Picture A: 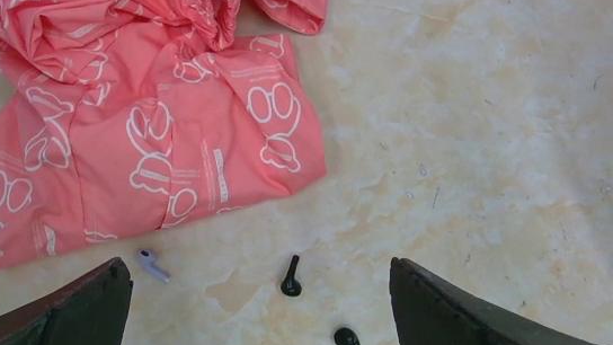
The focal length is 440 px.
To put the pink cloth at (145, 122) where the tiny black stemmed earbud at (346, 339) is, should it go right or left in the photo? right
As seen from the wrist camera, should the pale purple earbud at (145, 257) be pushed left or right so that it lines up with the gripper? right
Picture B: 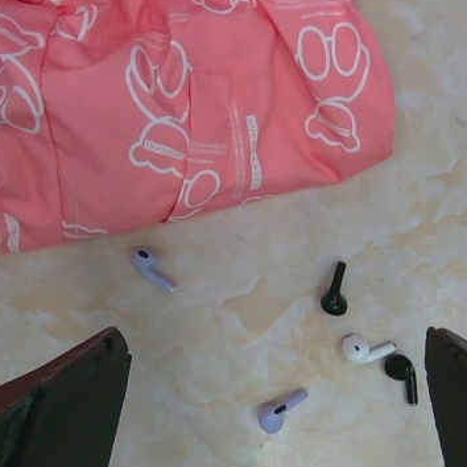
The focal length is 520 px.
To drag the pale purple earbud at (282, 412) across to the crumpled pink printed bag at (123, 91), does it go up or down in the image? up
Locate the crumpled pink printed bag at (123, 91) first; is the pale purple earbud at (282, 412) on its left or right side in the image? right
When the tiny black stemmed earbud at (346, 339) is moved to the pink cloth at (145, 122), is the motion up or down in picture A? up
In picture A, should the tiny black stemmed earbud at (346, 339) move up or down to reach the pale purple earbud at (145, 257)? up
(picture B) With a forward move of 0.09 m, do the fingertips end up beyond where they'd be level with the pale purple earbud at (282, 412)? Yes.
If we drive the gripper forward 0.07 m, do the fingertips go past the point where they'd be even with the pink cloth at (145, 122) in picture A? No.
